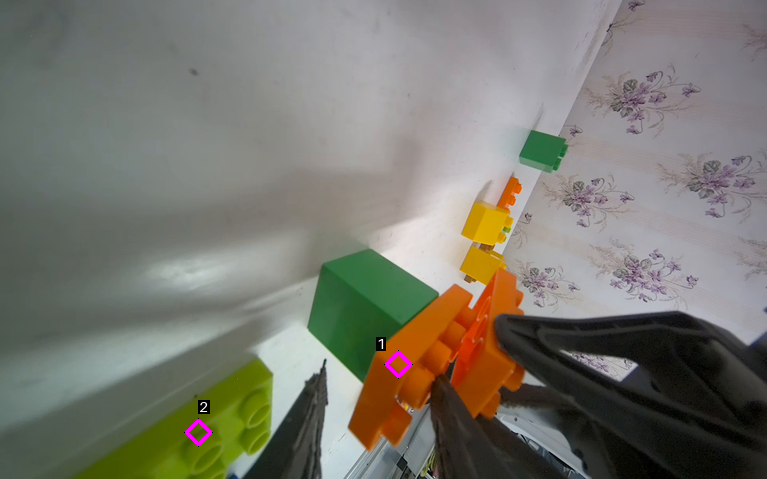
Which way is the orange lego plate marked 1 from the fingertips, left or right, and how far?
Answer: 0.5 cm to the right
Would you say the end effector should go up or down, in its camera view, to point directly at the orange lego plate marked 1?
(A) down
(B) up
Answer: (B)
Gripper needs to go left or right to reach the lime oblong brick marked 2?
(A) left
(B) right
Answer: (A)
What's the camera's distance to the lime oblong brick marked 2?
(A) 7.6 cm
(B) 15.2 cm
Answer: (A)
